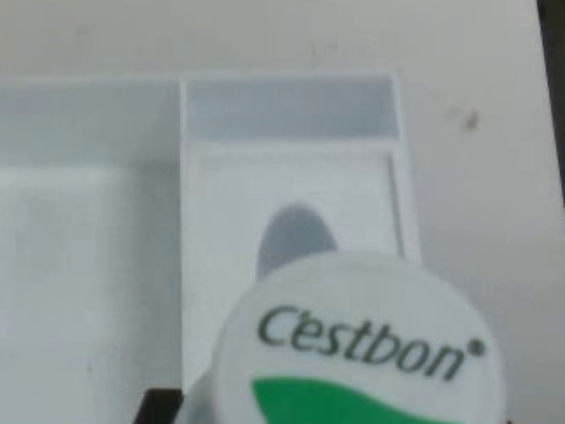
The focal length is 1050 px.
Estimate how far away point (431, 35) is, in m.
0.622
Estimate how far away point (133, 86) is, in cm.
52.0
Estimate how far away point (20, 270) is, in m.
0.557
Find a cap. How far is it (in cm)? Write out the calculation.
Location: (359, 381)
Edge pixels: (212, 402), (504, 402)
Apparent size = 504 - 212 = 292 px
Real size ≈ 3.7 cm
Distance from the camera = focal length · real size / apparent size = 1050 · 3.7 / 292 = 13.3 cm
